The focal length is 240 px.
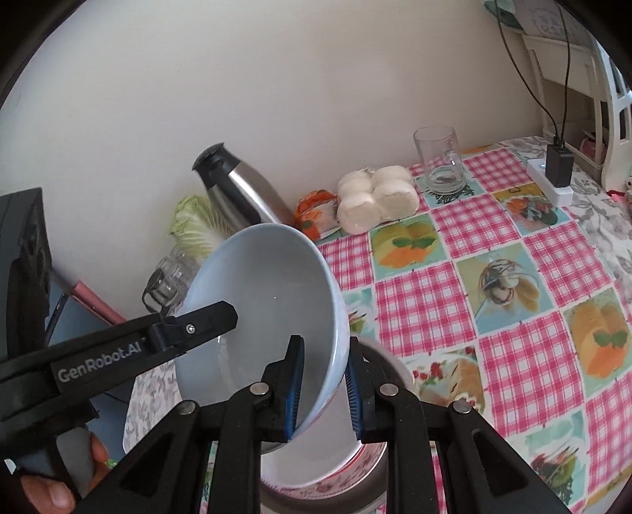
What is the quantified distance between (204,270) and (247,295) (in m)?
0.032

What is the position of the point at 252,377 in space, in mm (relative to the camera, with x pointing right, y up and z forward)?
(-39, -56, 126)

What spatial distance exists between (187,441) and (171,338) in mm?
53

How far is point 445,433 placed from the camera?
59 millimetres

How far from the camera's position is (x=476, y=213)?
1.070 feet

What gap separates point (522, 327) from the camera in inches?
8.11

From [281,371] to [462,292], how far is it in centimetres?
27.6

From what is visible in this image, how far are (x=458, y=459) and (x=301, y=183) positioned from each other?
620mm

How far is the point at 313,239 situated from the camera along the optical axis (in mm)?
470

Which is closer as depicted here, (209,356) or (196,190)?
(209,356)

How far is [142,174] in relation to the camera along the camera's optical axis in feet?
1.780

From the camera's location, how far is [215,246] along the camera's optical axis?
522 millimetres

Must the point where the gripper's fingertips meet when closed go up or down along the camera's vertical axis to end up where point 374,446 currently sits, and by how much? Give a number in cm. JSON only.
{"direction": "down", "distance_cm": 12.5}

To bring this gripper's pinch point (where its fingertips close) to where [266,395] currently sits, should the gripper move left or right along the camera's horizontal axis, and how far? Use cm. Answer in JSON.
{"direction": "left", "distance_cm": 1.9}

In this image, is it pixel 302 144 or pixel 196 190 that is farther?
pixel 196 190

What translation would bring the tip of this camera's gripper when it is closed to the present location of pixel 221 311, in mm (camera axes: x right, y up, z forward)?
(-58, 18, 3)

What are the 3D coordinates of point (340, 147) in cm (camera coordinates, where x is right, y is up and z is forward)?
(4.7, 30.6, 50.8)

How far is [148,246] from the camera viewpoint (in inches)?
30.17

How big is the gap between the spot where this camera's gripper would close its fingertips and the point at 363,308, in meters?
0.222

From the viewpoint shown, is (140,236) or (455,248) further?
(140,236)

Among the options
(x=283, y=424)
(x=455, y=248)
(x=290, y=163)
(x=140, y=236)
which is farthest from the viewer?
(x=140, y=236)

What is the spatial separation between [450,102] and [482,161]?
0.518 feet

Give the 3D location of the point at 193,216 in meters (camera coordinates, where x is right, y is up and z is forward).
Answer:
(-0.278, 0.136, 0.467)

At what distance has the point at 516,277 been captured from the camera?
0.789 feet

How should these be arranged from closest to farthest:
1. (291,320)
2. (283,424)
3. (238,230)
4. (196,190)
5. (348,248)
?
(283,424) → (291,320) → (348,248) → (238,230) → (196,190)

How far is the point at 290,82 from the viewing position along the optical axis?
390mm

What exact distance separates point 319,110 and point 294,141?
0.097m
